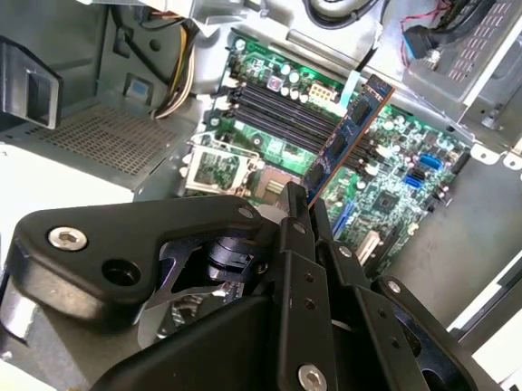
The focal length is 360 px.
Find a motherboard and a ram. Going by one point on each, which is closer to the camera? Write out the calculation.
Motherboard: at (403, 158), depth ~ 34.8 cm
Ram: at (349, 136), depth ~ 15.4 cm
Depths: 15.4 < 34.8
Closer: ram
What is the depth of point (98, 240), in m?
0.074
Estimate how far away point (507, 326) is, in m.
0.243
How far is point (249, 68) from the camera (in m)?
0.313
